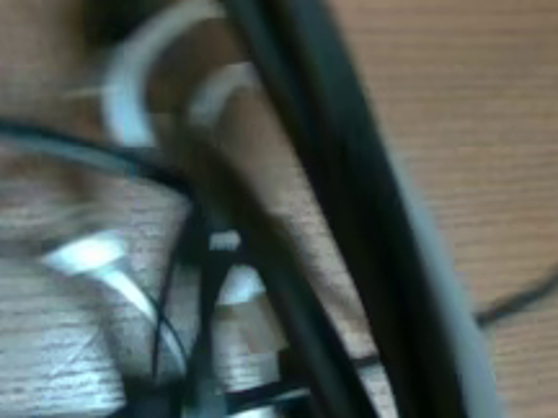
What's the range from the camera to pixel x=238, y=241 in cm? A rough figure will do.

About 23 centimeters.

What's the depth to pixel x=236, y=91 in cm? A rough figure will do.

Close to 23 centimeters.

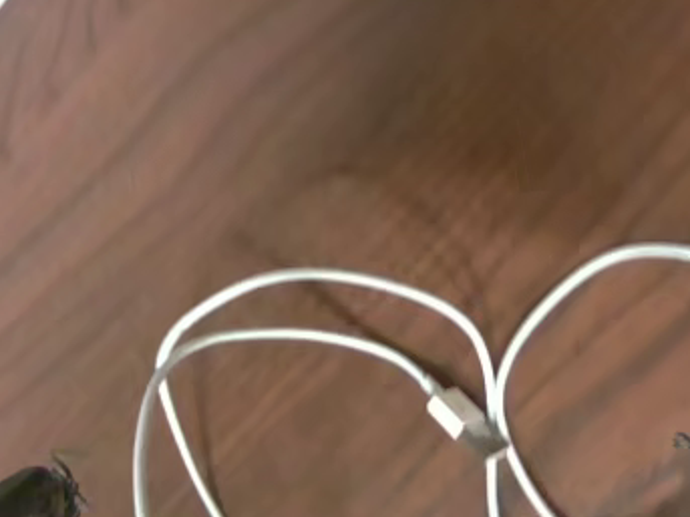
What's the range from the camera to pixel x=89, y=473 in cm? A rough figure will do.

About 26 centimeters.

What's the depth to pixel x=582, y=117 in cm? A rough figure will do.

Close to 21 centimeters.

